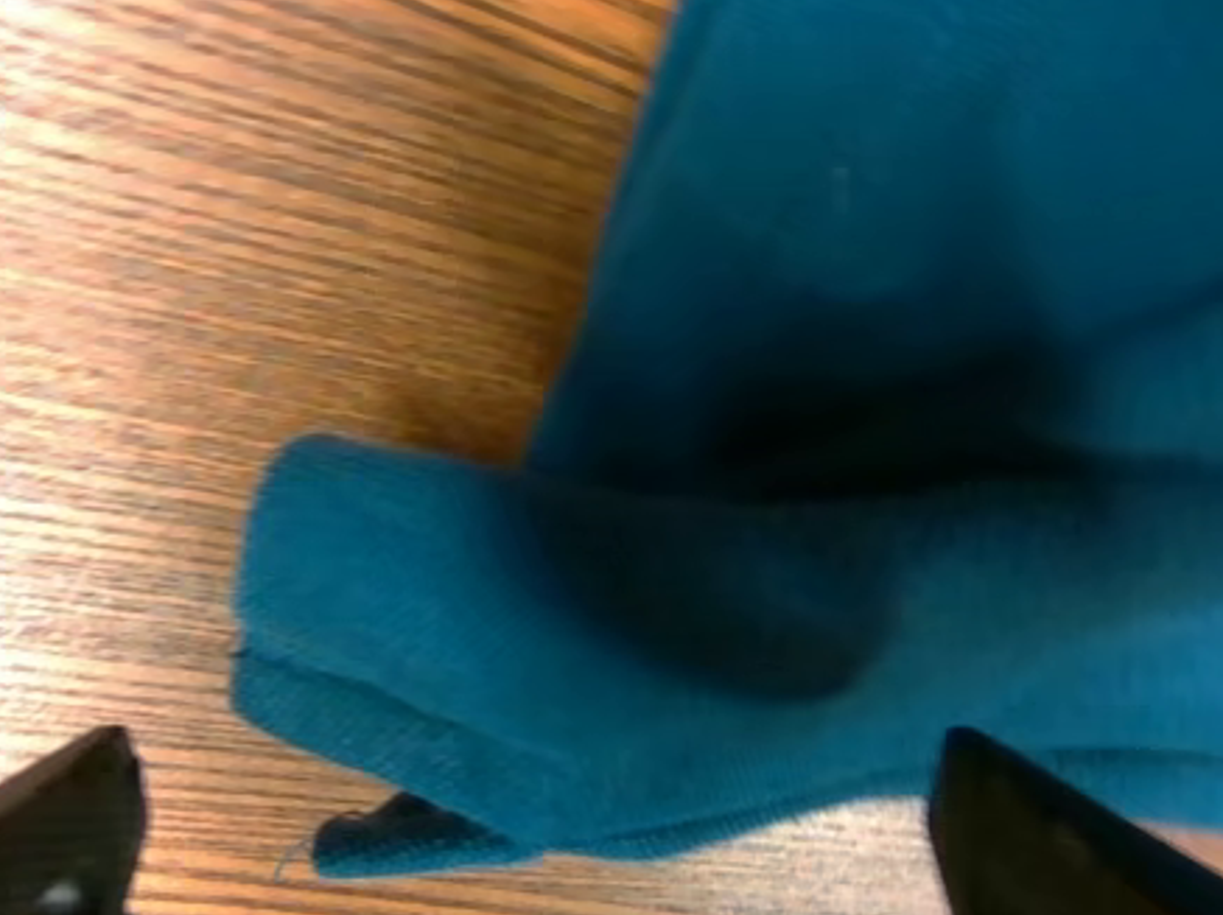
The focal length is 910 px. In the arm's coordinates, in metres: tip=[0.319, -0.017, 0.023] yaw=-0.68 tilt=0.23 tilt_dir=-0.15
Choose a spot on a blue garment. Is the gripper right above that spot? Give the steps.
Blue garment: pixel (980, 465)
Going straight down, the gripper lands at: (507, 675)
Offset right in the picture ≈ 0.074 m
Offset up in the picture ≈ 0.017 m
Picture right, in the arm's axes = (cos(yaw), sin(yaw)) = (cos(-0.68), sin(-0.68)) = (0.778, -0.629)
Picture up, in the arm's axes = (-sin(yaw), cos(yaw)) = (0.629, 0.778)
Move = offset right · picture right + offset up · picture up = 0.074 · (0.778, -0.629) + 0.017 · (0.629, 0.778) = (0.068, -0.033) m
New position = tip + move = (0.319, -0.017) + (0.068, -0.033) = (0.387, -0.050) m
Length of the move = √(0.068² + (-0.033)²) = 0.076 m
Lined up (within 0.02 m)? 0.076 ≥ 0.02, so no
